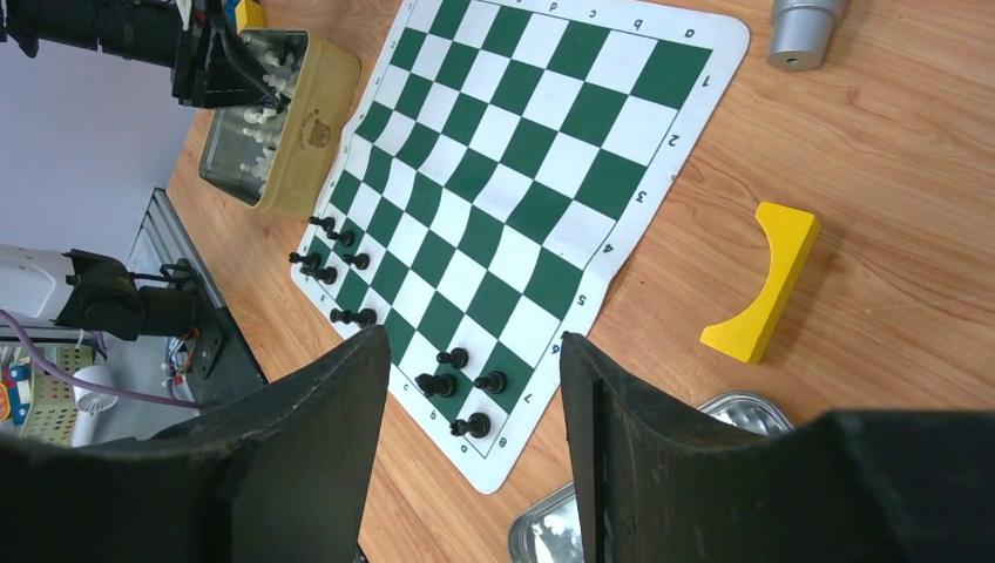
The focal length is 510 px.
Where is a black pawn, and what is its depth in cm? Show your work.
Location: (474, 427)
Edge pixels: (449, 425), (489, 425)
Size in the image = 489 - 449 = 40 px
True size: about 2.8 cm
Depth = focal length * true size / size in the image = 510 * 2.8 / 40 = 35.7 cm
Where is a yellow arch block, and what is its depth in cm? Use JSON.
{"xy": [737, 337], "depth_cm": 23.8}
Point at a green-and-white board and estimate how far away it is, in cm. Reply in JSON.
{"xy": [523, 129], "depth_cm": 36.7}
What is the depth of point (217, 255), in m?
0.657
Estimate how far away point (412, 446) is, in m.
0.392
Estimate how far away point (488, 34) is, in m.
0.404
